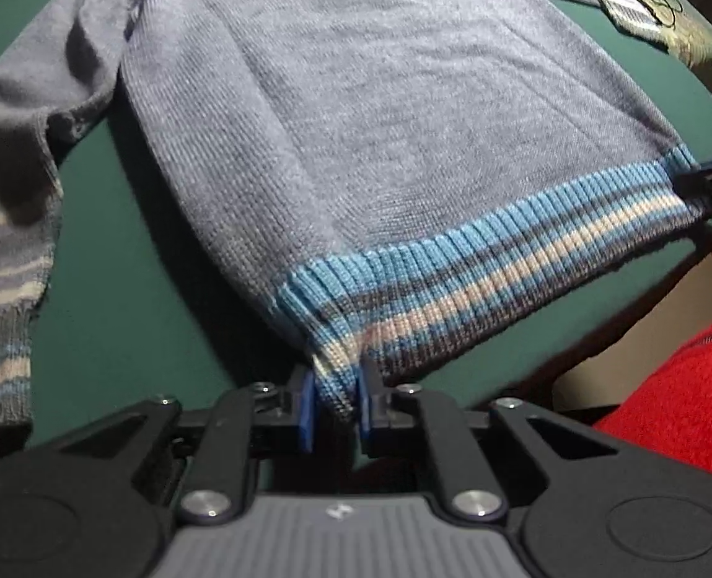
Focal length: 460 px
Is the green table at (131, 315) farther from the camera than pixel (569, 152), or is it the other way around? pixel (569, 152)
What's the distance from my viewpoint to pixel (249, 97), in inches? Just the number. 8.9
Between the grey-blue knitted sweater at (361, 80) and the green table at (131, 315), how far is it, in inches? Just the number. 7.4
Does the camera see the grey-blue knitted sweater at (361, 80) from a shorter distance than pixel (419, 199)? No.
